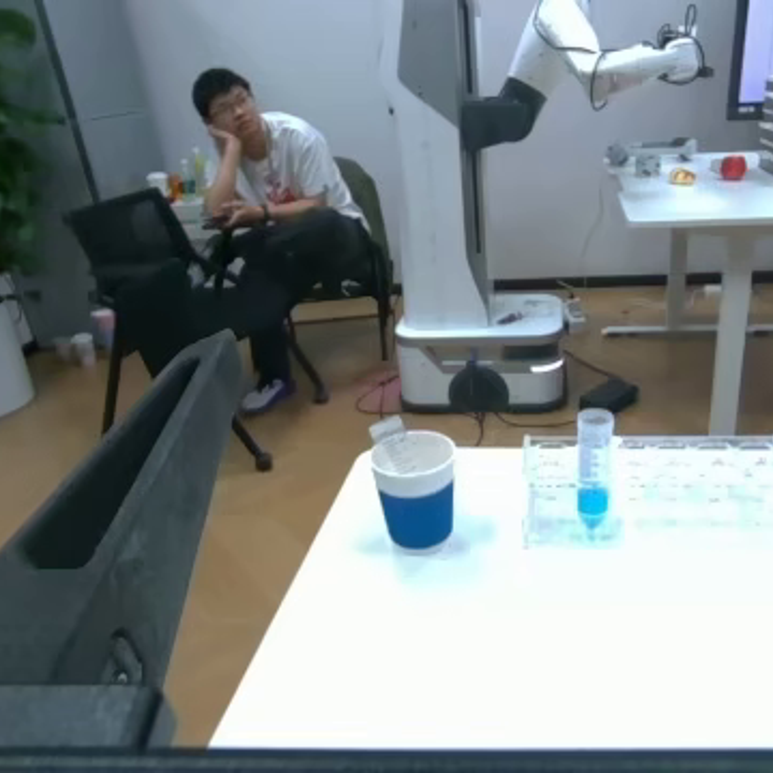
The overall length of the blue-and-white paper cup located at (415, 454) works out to 4.1 in.
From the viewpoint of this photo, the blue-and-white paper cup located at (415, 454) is 24.7 in away.
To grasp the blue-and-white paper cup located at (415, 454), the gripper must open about 2.5 in.
